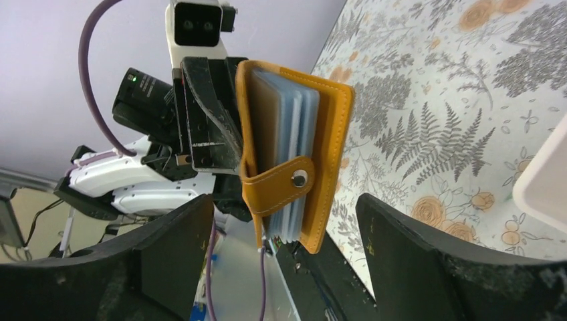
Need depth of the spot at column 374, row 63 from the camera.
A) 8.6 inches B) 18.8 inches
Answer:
B
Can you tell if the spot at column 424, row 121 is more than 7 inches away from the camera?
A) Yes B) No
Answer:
A
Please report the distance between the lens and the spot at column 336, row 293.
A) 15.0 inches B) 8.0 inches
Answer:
A
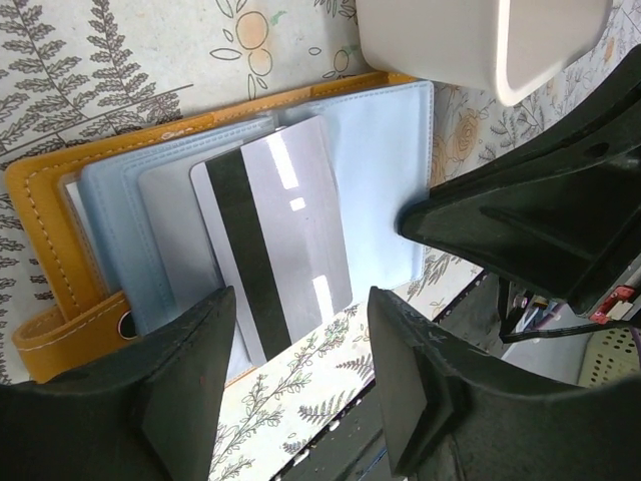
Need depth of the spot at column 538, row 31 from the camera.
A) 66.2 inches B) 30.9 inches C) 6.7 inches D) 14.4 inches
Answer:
C
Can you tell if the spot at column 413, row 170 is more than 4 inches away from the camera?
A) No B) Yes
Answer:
B
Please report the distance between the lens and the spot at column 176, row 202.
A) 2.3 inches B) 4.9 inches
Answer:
B
